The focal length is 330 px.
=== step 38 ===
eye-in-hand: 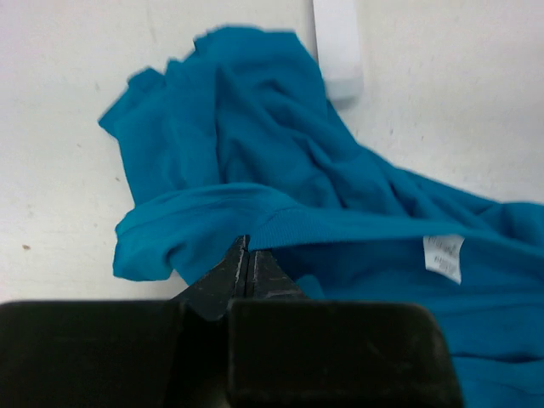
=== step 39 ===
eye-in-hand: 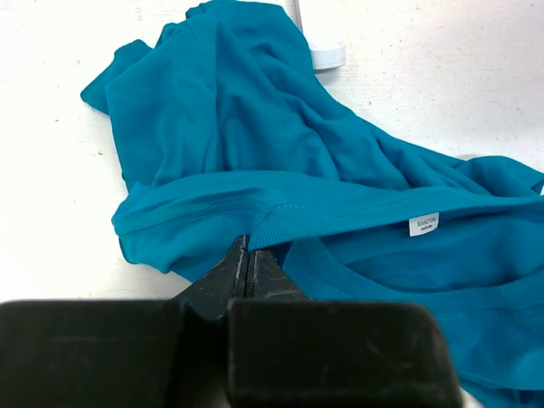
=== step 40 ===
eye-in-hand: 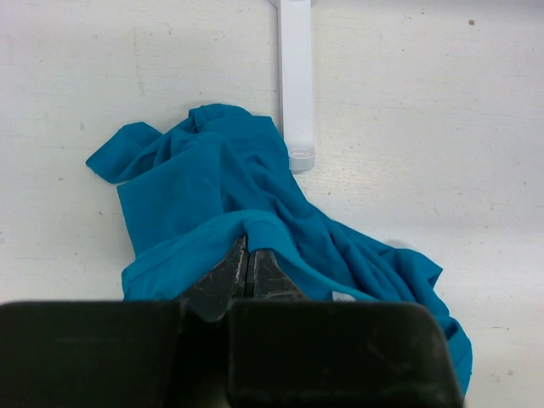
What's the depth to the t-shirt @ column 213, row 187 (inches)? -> Around 9.8 in
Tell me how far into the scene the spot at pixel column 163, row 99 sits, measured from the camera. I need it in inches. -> Around 12.4 in
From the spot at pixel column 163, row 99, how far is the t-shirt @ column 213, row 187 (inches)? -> Around 4.9 in
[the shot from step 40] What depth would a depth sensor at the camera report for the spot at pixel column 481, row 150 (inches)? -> Around 14.0 in
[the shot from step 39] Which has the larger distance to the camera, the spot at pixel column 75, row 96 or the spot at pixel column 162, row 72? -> The spot at pixel column 75, row 96
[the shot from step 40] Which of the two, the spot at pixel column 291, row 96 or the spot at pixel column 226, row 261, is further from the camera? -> The spot at pixel column 291, row 96
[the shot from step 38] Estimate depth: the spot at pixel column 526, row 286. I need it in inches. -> Around 7.1 in
